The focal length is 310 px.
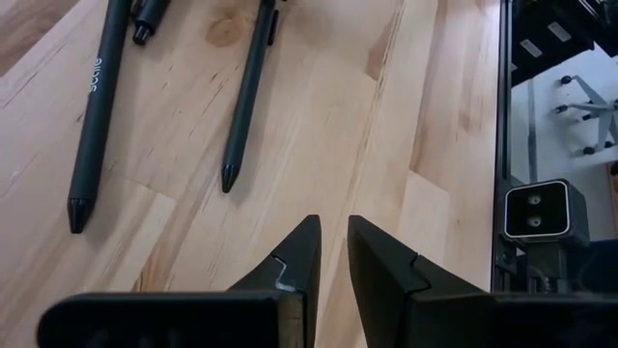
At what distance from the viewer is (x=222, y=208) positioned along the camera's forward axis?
0.162 m

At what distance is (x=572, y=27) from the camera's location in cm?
50.2

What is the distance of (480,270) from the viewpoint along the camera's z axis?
0.237m

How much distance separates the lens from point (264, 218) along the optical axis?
6.73 inches

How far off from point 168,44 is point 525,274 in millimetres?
302

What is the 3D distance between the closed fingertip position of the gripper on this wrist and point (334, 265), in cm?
8.0

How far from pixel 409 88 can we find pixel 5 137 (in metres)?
0.255

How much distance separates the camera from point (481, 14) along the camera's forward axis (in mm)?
363

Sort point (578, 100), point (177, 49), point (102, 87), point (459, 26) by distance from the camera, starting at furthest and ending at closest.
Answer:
point (578, 100)
point (459, 26)
point (177, 49)
point (102, 87)

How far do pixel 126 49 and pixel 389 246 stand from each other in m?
0.167

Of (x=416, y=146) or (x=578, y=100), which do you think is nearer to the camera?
(x=416, y=146)

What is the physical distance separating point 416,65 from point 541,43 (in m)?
0.423

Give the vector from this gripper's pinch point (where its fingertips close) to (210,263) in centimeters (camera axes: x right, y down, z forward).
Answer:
(-5.9, 2.3, 4.3)

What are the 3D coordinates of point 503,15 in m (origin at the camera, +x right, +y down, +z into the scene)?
(0.243, -0.203, 0.390)

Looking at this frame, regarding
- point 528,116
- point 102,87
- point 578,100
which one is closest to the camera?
point 102,87

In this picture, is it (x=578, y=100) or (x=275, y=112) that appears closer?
(x=275, y=112)

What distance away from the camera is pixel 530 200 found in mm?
241

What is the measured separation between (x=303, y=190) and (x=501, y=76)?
0.289m

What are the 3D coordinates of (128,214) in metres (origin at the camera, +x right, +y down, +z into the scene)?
(-0.084, 0.017, 0.142)

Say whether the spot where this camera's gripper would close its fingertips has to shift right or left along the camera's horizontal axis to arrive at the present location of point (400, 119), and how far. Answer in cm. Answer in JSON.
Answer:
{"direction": "right", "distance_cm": 6.0}

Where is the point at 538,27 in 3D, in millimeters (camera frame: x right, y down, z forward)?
(382, -251, 519)

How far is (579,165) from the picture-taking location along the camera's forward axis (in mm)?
2302

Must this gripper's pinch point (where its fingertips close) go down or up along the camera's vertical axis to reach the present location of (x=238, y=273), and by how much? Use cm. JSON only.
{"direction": "down", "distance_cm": 2.9}

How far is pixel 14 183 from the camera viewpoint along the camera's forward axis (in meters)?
0.127

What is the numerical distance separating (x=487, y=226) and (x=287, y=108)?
190 millimetres

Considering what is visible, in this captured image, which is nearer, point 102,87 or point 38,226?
point 38,226

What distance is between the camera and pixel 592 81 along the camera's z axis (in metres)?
2.590
